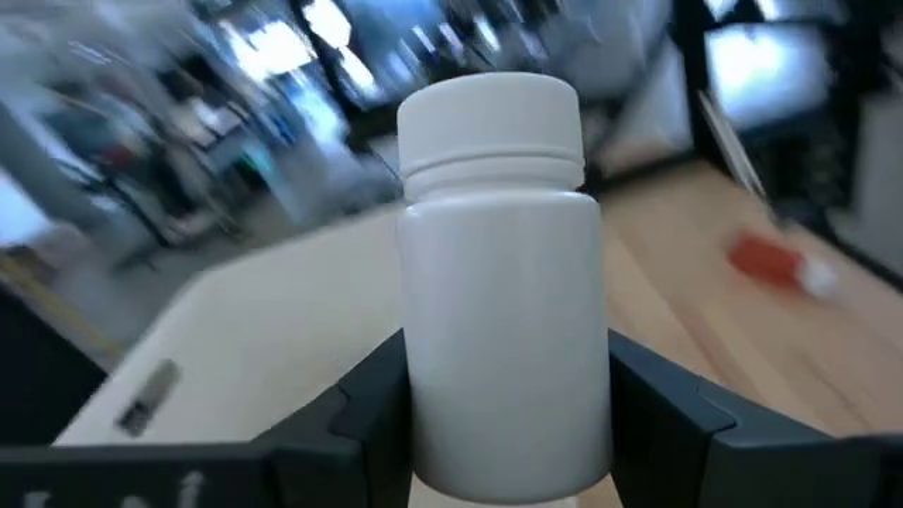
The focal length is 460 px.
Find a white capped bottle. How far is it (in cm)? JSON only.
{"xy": [497, 275], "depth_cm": 7.5}
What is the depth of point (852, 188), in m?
0.720
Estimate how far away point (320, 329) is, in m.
0.531
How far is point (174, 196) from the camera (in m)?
4.051
